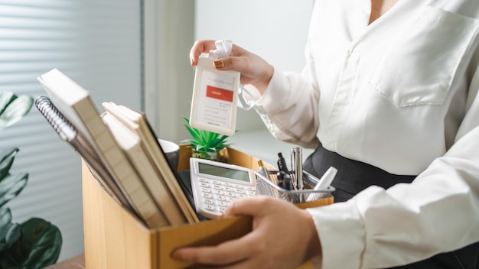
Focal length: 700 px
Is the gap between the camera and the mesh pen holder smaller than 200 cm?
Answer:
Yes.
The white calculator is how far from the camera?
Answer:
103.7 cm.
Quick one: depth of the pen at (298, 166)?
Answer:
100.8 cm.
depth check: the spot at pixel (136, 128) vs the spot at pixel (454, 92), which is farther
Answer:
The spot at pixel (454, 92).
